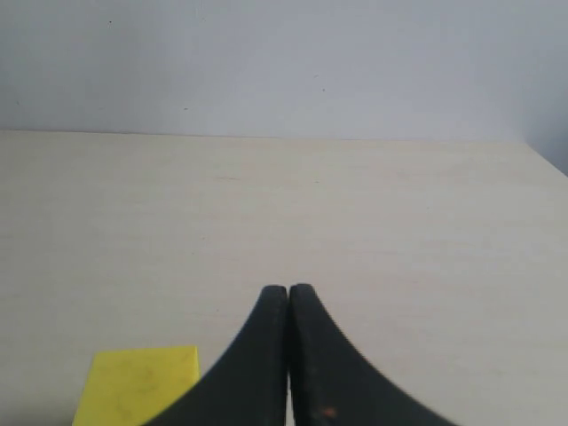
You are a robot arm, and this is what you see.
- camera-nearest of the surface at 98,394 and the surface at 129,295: The surface at 98,394
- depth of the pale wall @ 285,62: 0.62 meters
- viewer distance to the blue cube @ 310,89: No blue cube in view
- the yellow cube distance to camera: 0.21 meters
